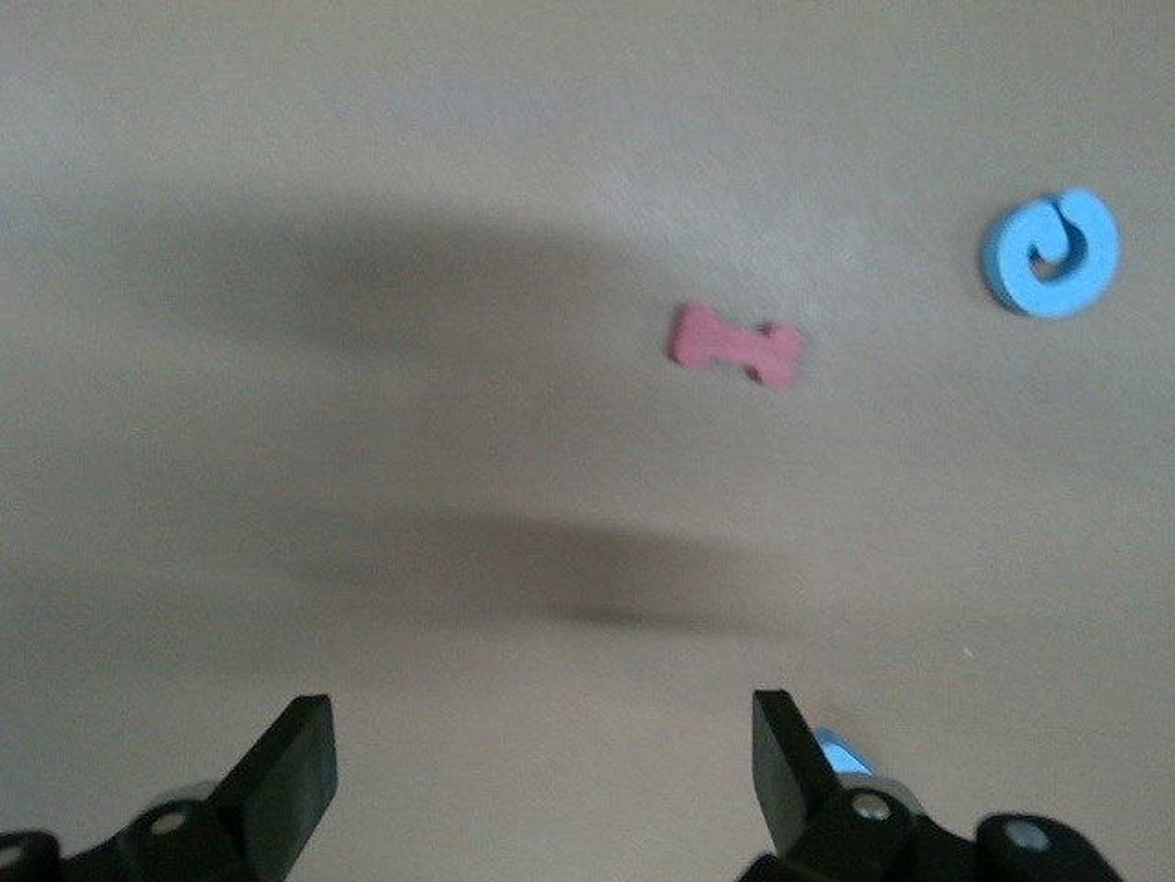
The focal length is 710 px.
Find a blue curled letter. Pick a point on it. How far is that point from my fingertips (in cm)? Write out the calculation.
Where the fingertips would meet: at (545, 702), depth: about 16.4 cm
Blue curled letter: at (1067, 228), depth: about 18.9 cm
Forward = object depth - fingertip depth = 18.9 - 16.4 = 2.5 cm
Right of the fingertips: about 13.9 cm
Down from the fingertips: about -11.8 cm
Total distance = sqrt(forward^2 + right^2 + down^2) = sqrt(2.5^2 + 13.9^2 + (-11.8)^2) = 18.4 cm
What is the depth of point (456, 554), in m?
0.21
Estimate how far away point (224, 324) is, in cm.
19.5
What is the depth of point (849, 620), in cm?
22.0
